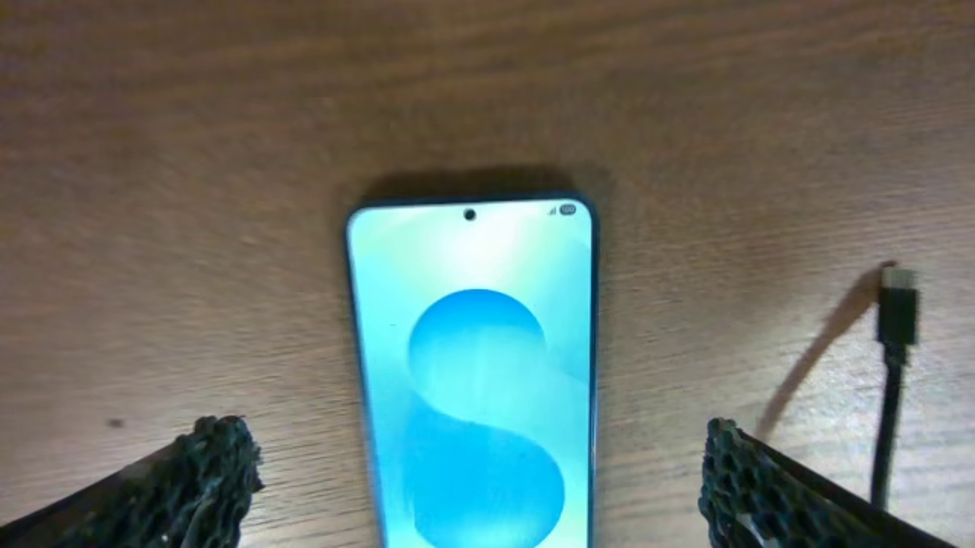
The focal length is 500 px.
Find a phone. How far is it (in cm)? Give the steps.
Location: (473, 271)
Edges: (361, 371), (593, 371)
Size in the image = 593 − 361 = 232 px
Physical size ≈ 7.6 cm
Distance = focal length × physical size / size in the image = 500 × 7.6 / 232 = 16.4 cm
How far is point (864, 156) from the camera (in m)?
0.16
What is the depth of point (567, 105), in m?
0.15
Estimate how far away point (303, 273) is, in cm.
15.9
